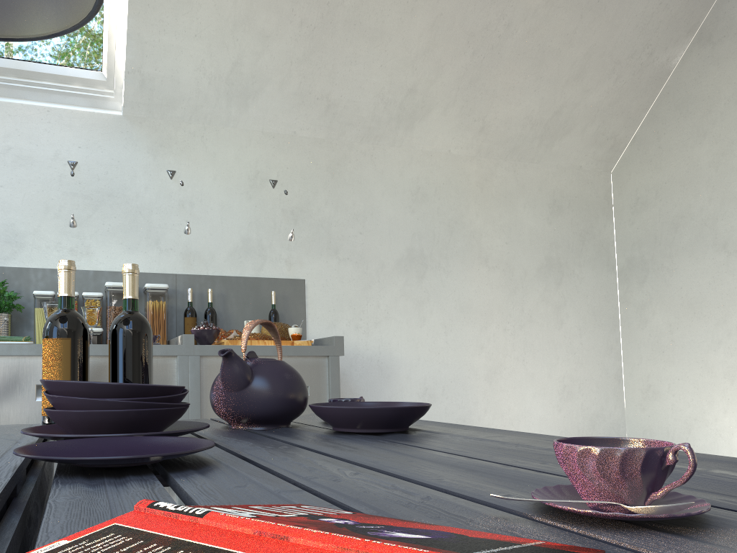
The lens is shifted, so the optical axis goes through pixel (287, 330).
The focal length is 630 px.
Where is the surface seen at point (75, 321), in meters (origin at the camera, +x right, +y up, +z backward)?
(-0.43, 0.02, -1.26)

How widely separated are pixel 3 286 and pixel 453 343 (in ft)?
8.80

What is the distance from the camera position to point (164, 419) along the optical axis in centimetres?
97

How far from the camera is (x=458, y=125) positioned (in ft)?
13.3

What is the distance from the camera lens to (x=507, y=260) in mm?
4259

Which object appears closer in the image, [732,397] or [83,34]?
[83,34]

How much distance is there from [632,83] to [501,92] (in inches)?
37.0

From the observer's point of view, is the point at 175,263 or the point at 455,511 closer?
the point at 455,511

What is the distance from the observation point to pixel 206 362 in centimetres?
300

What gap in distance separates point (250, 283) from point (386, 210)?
1.03 metres

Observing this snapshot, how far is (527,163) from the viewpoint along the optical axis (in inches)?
172

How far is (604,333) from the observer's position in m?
4.47

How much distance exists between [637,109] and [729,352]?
173cm

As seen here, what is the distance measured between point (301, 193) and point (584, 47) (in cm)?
197

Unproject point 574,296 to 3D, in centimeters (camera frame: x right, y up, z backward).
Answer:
(199, 24, -442)

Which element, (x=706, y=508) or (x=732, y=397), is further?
(x=732, y=397)

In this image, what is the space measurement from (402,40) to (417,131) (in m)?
0.59

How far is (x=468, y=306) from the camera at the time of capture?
4133 millimetres

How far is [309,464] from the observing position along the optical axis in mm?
759

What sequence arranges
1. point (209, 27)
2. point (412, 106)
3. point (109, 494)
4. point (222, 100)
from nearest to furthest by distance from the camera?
point (109, 494) < point (209, 27) < point (222, 100) < point (412, 106)

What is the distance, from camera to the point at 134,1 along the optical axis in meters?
3.14

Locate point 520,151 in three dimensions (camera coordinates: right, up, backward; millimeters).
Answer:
(1577, 1218, -4294)

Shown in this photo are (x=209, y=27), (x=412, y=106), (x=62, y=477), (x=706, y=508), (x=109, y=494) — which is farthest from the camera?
(x=412, y=106)
